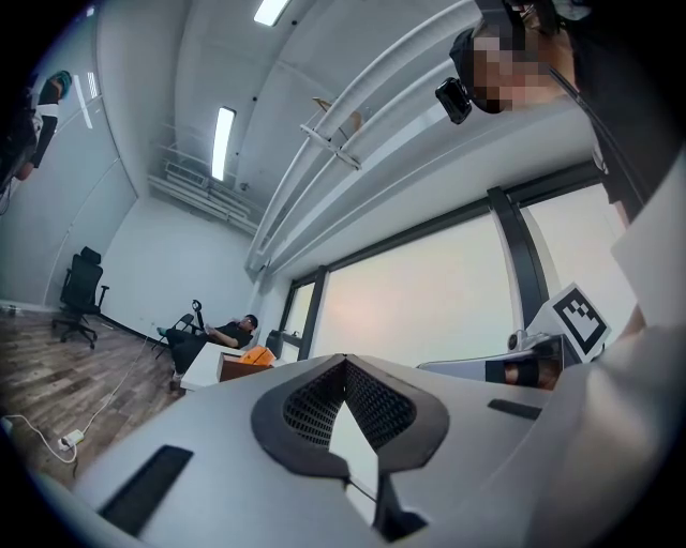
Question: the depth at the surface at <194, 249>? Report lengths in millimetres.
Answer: about 2489 millimetres

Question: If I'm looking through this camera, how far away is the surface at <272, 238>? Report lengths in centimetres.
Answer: about 188.2 centimetres

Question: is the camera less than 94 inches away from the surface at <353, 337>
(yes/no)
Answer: yes

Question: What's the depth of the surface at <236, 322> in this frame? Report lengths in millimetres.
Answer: about 1942 millimetres

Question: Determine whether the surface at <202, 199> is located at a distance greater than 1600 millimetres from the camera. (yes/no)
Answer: yes

